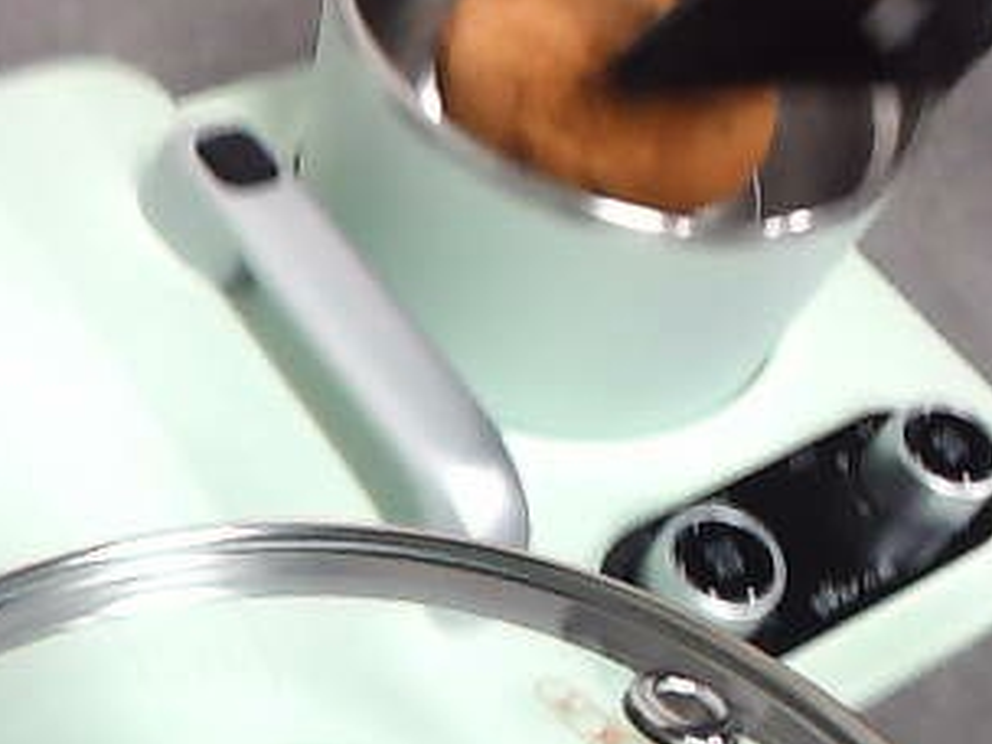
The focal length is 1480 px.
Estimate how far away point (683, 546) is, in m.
0.371
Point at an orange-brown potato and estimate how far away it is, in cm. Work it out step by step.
Location: (536, 27)
Endpoints: (459, 4), (762, 156)
Size in pixels = √((762 - 459)² + (156 - 4)²) = 339 px
Physical size ≈ 8.9 cm
Depth = focal length · physical size / size in pixels = 1480 · 8.9 / 339 = 38.9 cm
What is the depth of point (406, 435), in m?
0.314
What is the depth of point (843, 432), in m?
0.424
